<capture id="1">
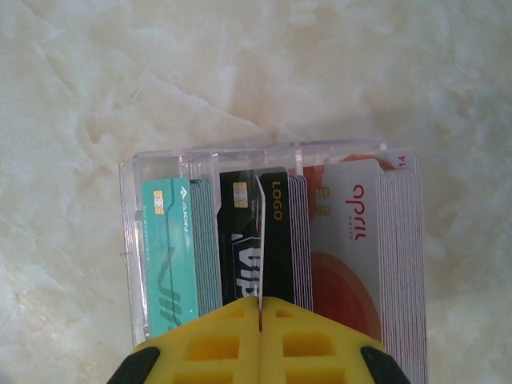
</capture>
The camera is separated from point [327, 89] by 7 inches.
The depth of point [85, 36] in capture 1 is 7 inches.
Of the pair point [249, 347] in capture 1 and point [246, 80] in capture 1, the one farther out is point [246, 80] in capture 1.
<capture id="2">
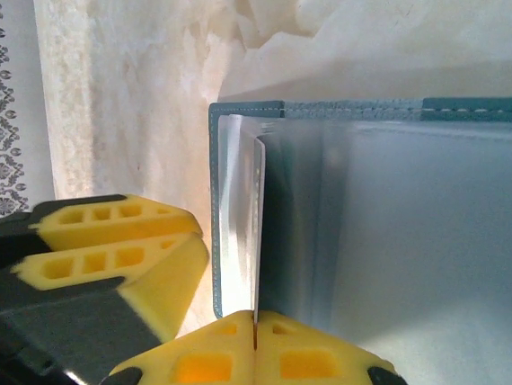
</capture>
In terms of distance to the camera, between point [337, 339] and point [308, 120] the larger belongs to point [308, 120].
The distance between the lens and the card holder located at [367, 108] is 4 inches.
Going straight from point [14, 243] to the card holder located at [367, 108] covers 5 inches.
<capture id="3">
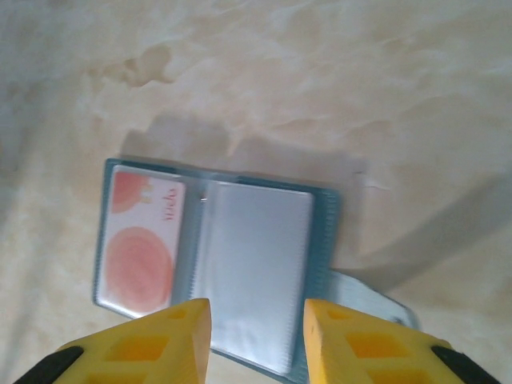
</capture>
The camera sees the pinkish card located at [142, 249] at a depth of 8 inches.
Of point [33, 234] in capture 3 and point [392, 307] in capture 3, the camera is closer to point [392, 307] in capture 3.
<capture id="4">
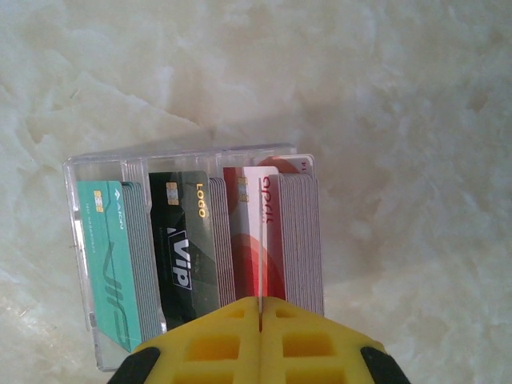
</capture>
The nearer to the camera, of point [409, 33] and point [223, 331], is point [223, 331].
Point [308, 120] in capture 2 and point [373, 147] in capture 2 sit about 1 inch from each other.
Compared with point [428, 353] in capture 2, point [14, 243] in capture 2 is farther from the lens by 2 inches.
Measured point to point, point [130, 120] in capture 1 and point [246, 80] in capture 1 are 3 inches apart.
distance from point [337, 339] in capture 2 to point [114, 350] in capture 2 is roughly 3 inches
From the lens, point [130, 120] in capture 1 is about 7 inches away.
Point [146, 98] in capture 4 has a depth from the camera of 7 inches.
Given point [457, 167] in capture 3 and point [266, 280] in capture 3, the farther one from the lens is point [266, 280] in capture 3.
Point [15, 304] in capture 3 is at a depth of 10 inches.
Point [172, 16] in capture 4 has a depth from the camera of 7 inches.
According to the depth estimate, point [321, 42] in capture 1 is 7 inches from the camera.
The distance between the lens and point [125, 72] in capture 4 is 7 inches.
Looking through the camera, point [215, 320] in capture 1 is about 3 inches away.
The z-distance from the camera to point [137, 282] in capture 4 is 6 inches.
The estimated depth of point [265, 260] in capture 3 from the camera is 7 inches.
